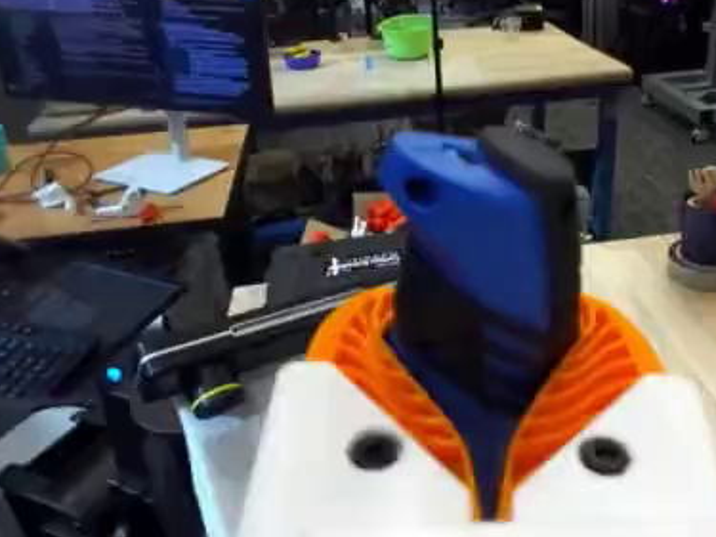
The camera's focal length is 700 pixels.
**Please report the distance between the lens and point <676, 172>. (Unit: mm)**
2975 mm

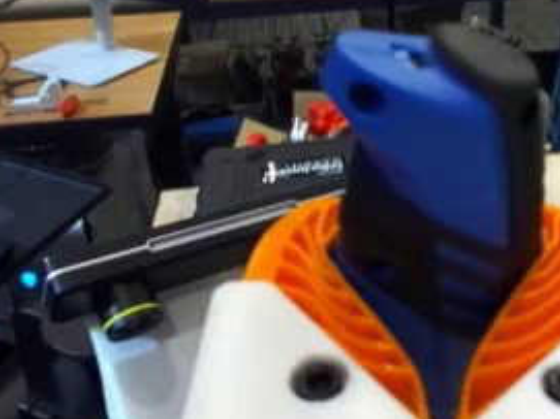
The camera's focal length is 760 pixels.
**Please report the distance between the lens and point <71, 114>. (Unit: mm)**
1481 mm

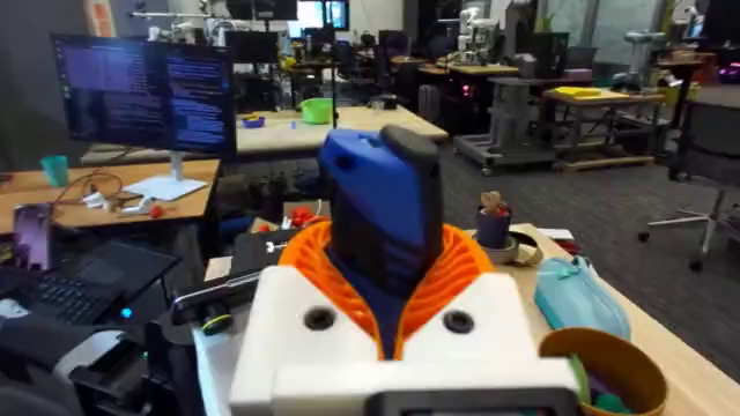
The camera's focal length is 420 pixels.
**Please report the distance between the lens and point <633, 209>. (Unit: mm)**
2924 mm

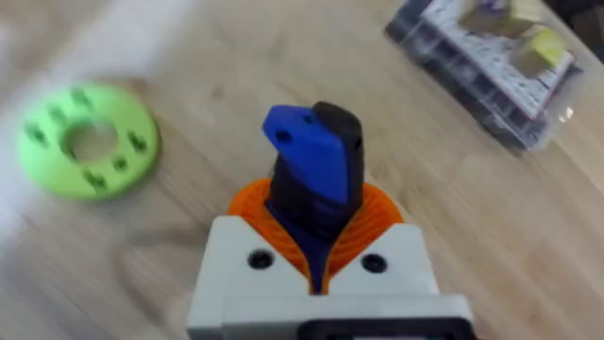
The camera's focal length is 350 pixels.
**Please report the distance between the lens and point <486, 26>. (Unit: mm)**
322 mm

